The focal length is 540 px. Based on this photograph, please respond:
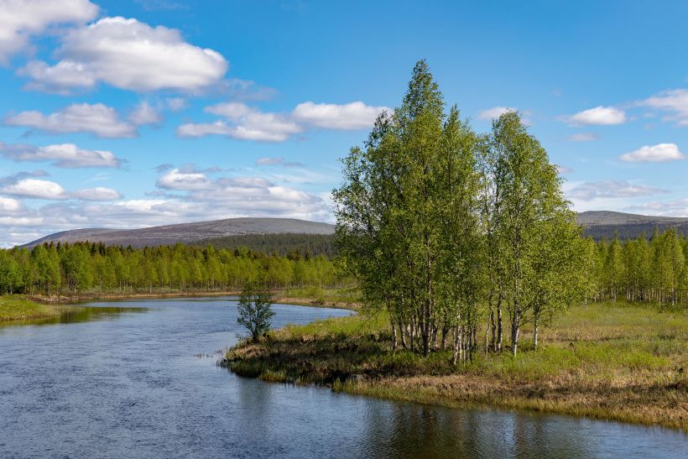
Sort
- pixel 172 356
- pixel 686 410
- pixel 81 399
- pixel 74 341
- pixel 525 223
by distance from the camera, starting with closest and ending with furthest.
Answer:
pixel 686 410
pixel 81 399
pixel 525 223
pixel 172 356
pixel 74 341

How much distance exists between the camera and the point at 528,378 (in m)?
35.3

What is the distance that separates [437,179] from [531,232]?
343 inches

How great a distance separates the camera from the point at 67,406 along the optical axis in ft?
111

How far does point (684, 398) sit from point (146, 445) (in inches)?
1124

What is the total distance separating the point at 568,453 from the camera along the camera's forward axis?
78.7 feet

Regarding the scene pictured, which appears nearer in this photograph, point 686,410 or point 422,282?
point 686,410

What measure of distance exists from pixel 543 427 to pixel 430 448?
270 inches

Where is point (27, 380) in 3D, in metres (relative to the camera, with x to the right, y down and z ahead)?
(-24.44, 11.65, 41.34)

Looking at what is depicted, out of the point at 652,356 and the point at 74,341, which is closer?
the point at 652,356

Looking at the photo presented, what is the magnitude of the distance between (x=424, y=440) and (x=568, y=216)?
26587 mm

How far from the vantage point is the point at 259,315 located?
57031 millimetres

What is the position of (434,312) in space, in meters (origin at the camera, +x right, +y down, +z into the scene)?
(6.47, 5.96, 38.44)

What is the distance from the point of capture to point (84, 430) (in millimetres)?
28969

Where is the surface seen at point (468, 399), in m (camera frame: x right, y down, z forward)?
(7.59, 10.33, 32.66)

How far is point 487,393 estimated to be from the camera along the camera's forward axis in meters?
33.0

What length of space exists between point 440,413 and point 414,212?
15.2m

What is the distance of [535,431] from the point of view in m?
27.1

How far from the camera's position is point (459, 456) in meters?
24.0

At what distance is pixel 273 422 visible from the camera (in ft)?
98.7

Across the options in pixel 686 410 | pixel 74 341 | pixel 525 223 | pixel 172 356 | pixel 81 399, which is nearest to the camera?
pixel 686 410

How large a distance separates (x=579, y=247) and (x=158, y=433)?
1394 inches
